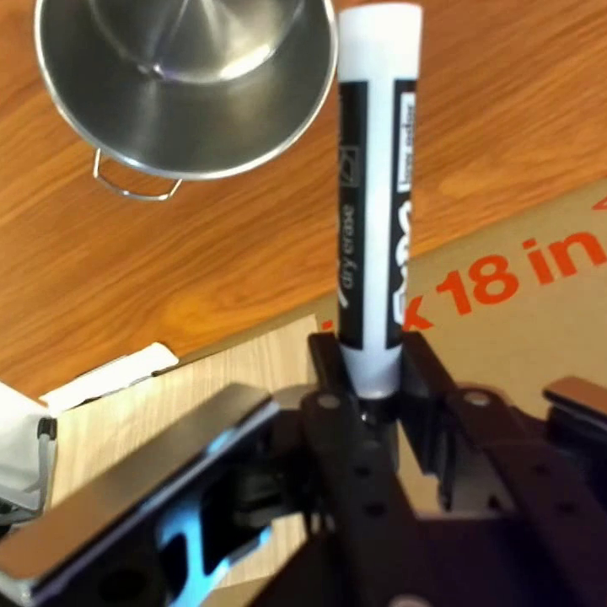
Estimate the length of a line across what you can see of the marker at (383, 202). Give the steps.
Actual size: about 1.6 cm
Edge pixels: (339, 202), (410, 203)
Size in the image = sqrt((410 - 339)^2 + (203 - 202)^2) = 71 px
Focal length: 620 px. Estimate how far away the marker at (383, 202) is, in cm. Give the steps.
Depth = focal length * actual size / size in the image = 620 * 1.6 / 71 = 14.0 cm
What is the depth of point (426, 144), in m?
0.304
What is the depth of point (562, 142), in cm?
30.4
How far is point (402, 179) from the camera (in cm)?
13.9
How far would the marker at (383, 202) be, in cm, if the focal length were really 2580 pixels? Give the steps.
Depth = focal length * actual size / size in the image = 2580 * 1.6 / 71 = 58.1 cm
